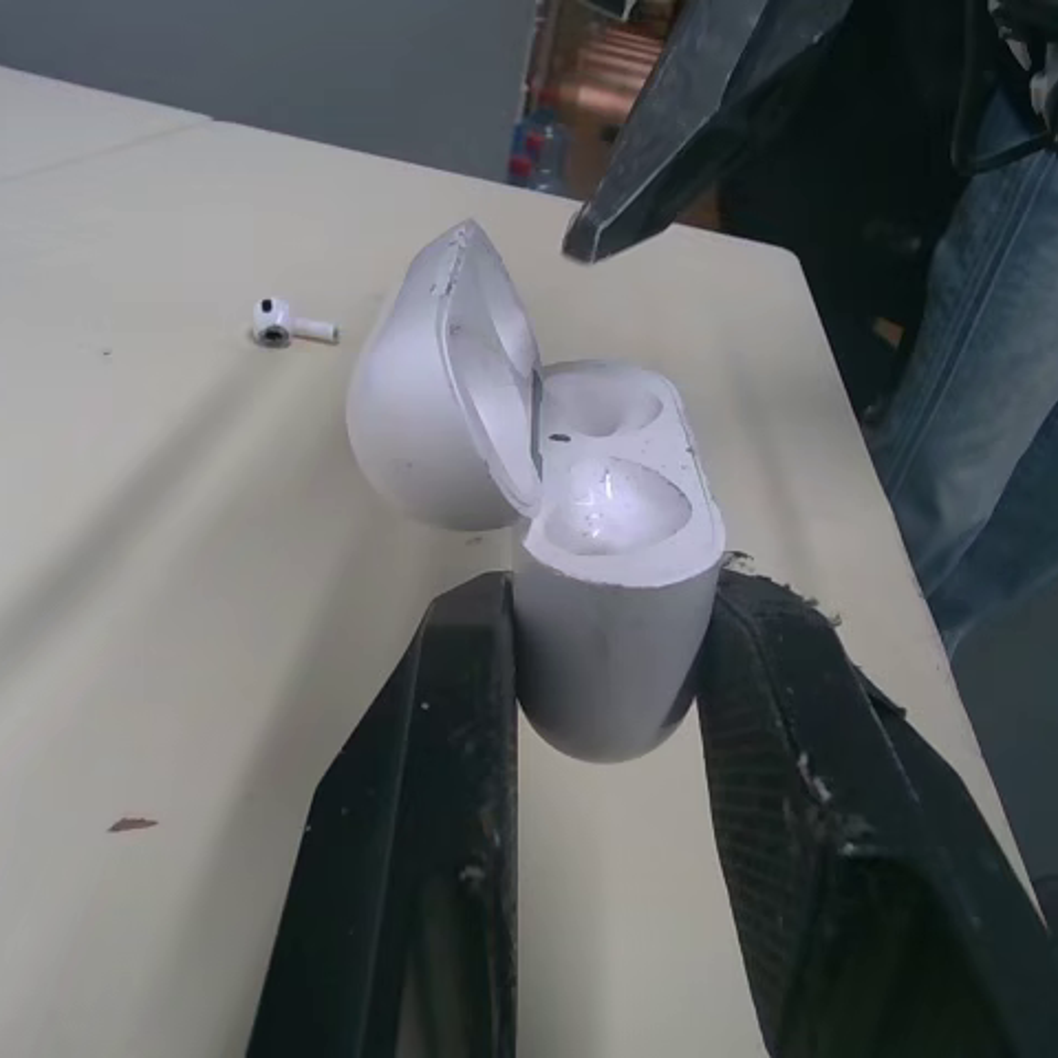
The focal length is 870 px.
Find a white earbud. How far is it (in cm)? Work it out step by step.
Pixel: (274, 325)
Opposite edges: (254, 322), (329, 322)
Apparent span = 329 − 254 = 75 px
Actual span ≈ 2.6 cm
Depth = focal length × actual span / apparent span = 870 × 2.6 / 75 = 30.2 cm
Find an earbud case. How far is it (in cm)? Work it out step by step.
Pixel: (479, 439)
Opposite edges: (410, 267), (686, 679)
Apparent span = √((686 − 410)² + (679 − 267)²) = 496 px
Actual span ≈ 5.1 cm
Depth = focal length × actual span / apparent span = 870 × 5.1 / 496 = 8.9 cm
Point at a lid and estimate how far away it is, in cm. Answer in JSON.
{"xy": [444, 386], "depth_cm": 8.0}
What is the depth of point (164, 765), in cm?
15.6
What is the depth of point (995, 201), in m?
0.704
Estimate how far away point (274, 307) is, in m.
0.305
